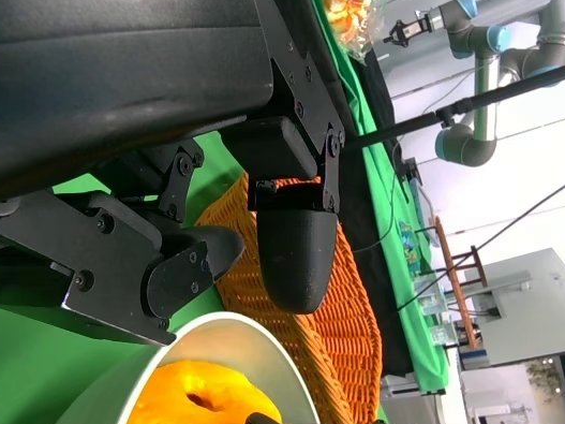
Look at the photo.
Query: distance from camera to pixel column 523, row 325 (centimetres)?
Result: 134.1 centimetres
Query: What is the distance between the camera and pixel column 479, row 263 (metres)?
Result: 1.209 metres
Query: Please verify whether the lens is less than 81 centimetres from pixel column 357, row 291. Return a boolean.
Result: true
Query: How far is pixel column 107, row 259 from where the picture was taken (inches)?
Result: 2.8 inches
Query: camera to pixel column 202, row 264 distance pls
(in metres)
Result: 0.099 metres
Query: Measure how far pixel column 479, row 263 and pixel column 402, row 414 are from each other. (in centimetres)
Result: 126.0 centimetres
